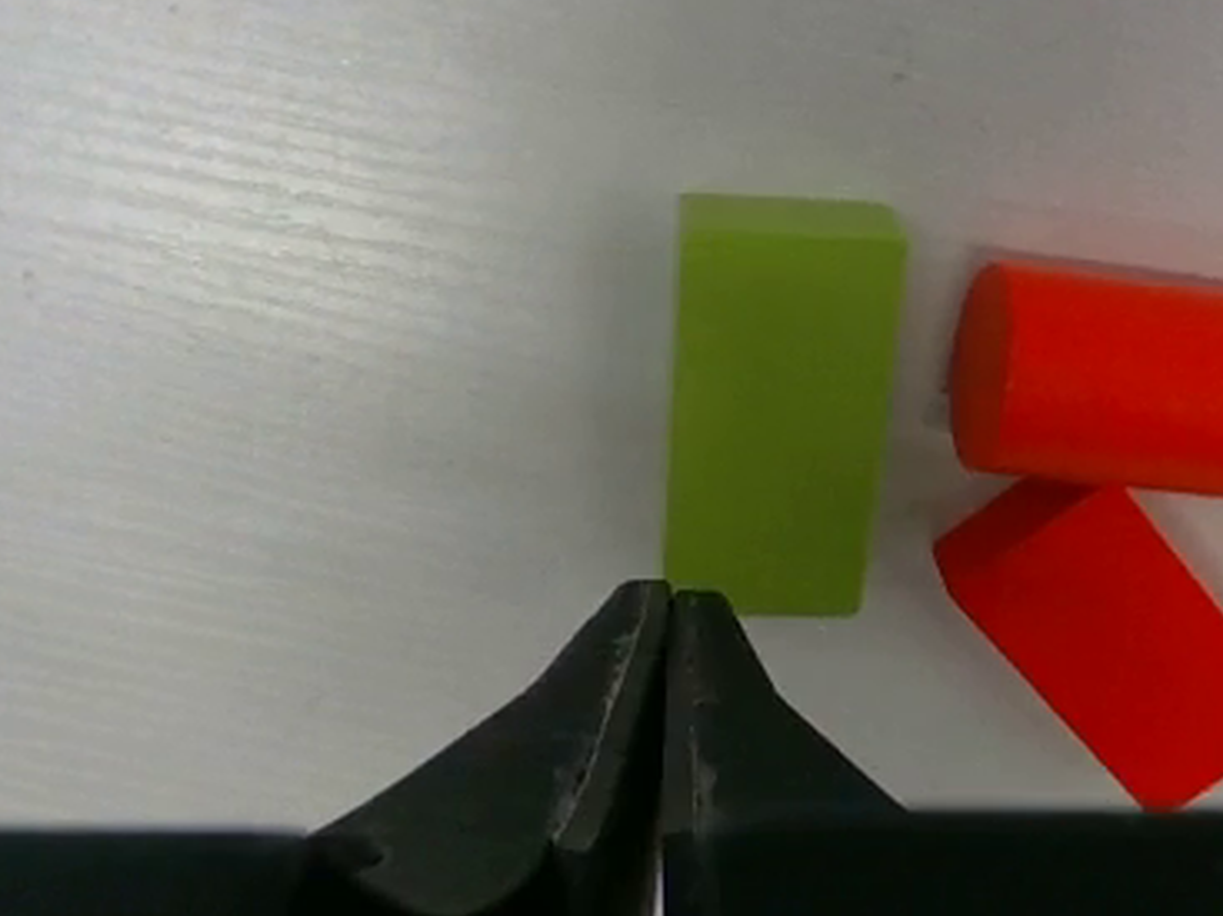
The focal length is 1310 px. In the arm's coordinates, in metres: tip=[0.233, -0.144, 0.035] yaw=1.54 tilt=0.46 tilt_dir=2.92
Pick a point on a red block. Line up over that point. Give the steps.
Red block: at (1061, 571)
Where the gripper would land: (663, 528)
Offset right in the image ≈ 0.048 m
Offset up in the image ≈ -0.002 m
Image right, in the arm's axes = (cos(yaw), sin(yaw)) = (cos(1.54), sin(1.54)) = (0.031, 1.000)
Image up, in the arm's axes = (-sin(yaw), cos(yaw)) = (-1.000, 0.031)
Move = offset right · image right + offset up · image up = 0.048 · (0.031, 1.000) + (-0.002) · (-1.000, 0.031) = (0.003, 0.048) m
Target = tip + move = (0.233, -0.144) + (0.003, 0.048) = (0.236, -0.096) m
Distance to move = √(0.003² + 0.048²) = 0.048 m
Already lined up (within 0.02 m)? 0.048 ≥ 0.02, so no
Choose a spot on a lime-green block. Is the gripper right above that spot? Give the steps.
Lime-green block: at (788, 278)
Where the gripper would land: (663, 528)
Offset right in the image ≈ 0.013 m
Offset up in the image ≈ 0.037 m
Image right, in the arm's axes = (cos(yaw), sin(yaw)) = (cos(1.54), sin(1.54)) = (0.031, 1.000)
Image up, in the arm's axes = (-sin(yaw), cos(yaw)) = (-1.000, 0.031)
Move = offset right · image right + offset up · image up = 0.013 · (0.031, 1.000) + 0.037 · (-1.000, 0.031) = (-0.037, 0.014) m
Target = tip + move = (0.233, -0.144) + (-0.037, 0.014) = (0.196, -0.130) m
Distance to move = √((-0.037)² + 0.014²) = 0.040 m
Lined up (within 0.02 m)? 0.040 ≥ 0.02, so no
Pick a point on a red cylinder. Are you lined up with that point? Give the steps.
Red cylinder: at (1091, 378)
Where the gripper would land: (663, 528)
Offset right in the image ≈ 0.045 m
Offset up in the image ≈ 0.027 m
Image right, in the arm's axes = (cos(yaw), sin(yaw)) = (cos(1.54), sin(1.54)) = (0.031, 1.000)
Image up, in the arm's axes = (-sin(yaw), cos(yaw)) = (-1.000, 0.031)
Move = offset right · image right + offset up · image up = 0.045 · (0.031, 1.000) + 0.027 · (-1.000, 0.031) = (-0.026, 0.046) m
Target = tip + move = (0.233, -0.144) + (-0.026, 0.046) = (0.207, -0.098) m
Distance to move = √((-0.026)² + 0.046²) = 0.053 m
Lined up (within 0.02 m)? 0.053 ≥ 0.02, so no
